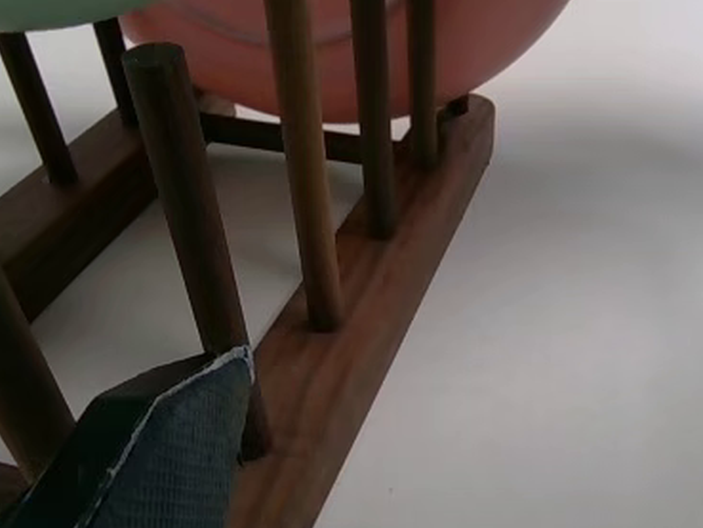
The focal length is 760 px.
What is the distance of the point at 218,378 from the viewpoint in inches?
3.72

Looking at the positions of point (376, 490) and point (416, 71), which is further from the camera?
point (416, 71)

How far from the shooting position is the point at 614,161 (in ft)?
0.851

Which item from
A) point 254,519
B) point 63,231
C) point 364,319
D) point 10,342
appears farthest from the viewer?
point 63,231

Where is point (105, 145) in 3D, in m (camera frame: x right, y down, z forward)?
(-0.079, -0.038, 0.256)

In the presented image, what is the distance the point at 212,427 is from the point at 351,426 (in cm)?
8.3

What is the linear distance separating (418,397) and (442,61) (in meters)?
0.103

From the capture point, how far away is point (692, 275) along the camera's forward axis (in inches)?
8.18

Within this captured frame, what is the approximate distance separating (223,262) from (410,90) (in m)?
0.111

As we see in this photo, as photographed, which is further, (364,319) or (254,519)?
(364,319)

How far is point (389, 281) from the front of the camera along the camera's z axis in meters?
0.195

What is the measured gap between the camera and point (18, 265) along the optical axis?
214 mm

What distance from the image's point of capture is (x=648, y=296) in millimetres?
202

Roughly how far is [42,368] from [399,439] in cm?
9.0

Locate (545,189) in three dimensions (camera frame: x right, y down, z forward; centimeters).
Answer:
(6.5, -2.5, 24.8)

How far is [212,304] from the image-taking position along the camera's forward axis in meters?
0.132

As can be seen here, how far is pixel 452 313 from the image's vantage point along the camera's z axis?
0.669 feet

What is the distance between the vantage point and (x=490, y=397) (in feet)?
0.586

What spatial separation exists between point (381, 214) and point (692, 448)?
9.8cm

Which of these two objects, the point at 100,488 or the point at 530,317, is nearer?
the point at 100,488

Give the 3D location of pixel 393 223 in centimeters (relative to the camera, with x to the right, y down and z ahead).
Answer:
(1.2, -1.1, 20.7)

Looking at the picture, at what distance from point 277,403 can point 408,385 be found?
0.036 metres

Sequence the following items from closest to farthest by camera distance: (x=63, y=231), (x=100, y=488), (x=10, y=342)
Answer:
(x=100, y=488), (x=10, y=342), (x=63, y=231)
